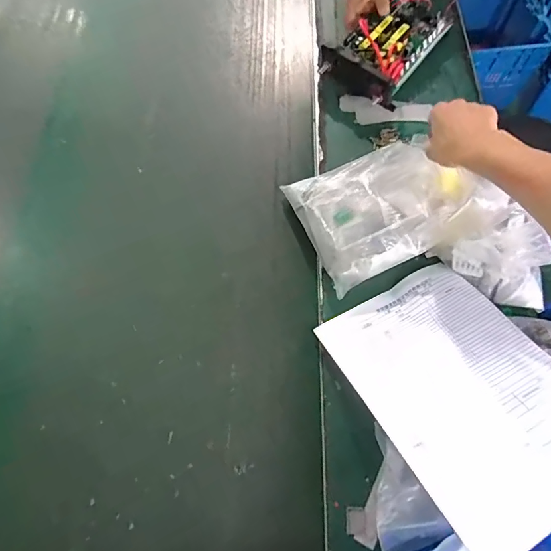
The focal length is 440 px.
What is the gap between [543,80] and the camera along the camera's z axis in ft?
4.53

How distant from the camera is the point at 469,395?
47.4 centimetres

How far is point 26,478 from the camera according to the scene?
1.701 feet

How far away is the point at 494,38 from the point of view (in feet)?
5.60

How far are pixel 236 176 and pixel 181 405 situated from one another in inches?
12.83

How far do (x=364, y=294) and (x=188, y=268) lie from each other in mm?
237

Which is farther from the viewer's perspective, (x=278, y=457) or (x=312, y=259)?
(x=312, y=259)

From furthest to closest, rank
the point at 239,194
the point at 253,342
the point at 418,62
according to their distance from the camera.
the point at 418,62 > the point at 239,194 > the point at 253,342

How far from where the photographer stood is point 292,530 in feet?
1.65

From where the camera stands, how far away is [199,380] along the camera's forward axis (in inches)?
21.48

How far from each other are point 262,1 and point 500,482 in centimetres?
83.1

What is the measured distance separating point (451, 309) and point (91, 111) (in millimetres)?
643

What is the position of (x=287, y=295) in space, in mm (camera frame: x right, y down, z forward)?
(17, 25, 592)

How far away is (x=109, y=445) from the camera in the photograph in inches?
20.92

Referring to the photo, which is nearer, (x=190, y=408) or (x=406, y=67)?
(x=190, y=408)

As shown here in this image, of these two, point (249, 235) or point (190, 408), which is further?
point (249, 235)

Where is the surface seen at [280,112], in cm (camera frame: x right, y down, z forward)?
(0.9, -26.4, 69.1)

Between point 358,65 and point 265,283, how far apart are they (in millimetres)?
360

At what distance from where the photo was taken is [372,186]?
57.8cm

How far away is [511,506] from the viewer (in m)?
0.40

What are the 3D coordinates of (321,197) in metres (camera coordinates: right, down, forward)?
(0.063, -0.106, 0.577)

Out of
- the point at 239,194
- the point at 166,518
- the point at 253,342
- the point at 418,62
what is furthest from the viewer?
the point at 418,62

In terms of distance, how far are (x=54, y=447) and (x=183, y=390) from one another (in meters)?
0.15
